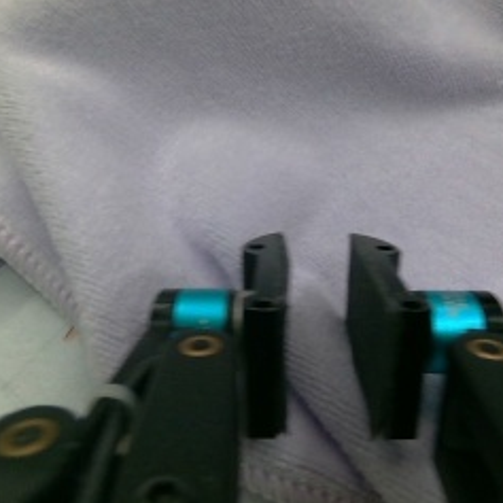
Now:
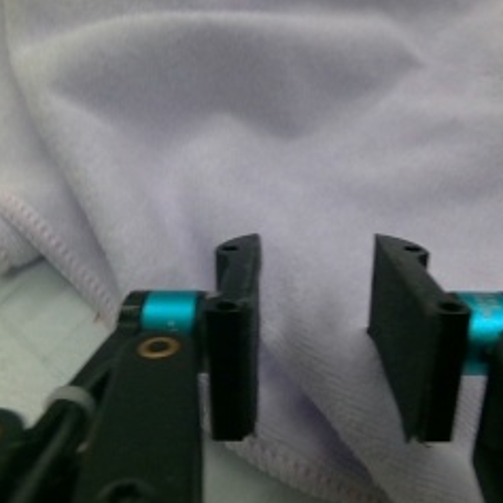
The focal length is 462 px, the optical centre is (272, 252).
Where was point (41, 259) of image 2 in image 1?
[0, 263]
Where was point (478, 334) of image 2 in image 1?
moved
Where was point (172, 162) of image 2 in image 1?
[157, 143]
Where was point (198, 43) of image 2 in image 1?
out of view
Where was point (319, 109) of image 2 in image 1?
[332, 78]
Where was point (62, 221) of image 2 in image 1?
[23, 218]
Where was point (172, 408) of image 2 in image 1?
on the gripper
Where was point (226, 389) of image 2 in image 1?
on the gripper
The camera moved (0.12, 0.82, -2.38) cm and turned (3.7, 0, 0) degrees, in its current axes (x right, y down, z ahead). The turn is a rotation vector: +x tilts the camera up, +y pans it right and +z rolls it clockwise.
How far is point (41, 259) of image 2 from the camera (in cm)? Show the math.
Match in image 1: (0, 263)
Lens distortion: small
With the camera's turn undone = (0, 263) rotated by (-3.7, 0, 0) degrees = (-1, 293)
Disparity in x = -1 - 41 = -42 px
Pixels from centre = -1 - 272 = -273 px
Depth = (focal length * move right - pixels from centre * move ahead) / disparity = (462 * 0.12 - (-273) * (-2.38)) / (-42) = (55.44 - 649.74) / (-42) = -594.3 / (-42) = 14.1 cm
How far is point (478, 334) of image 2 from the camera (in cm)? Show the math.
Match in image 1: it moved, so can't triangulate
Depth by eye ~ 7.8 cm
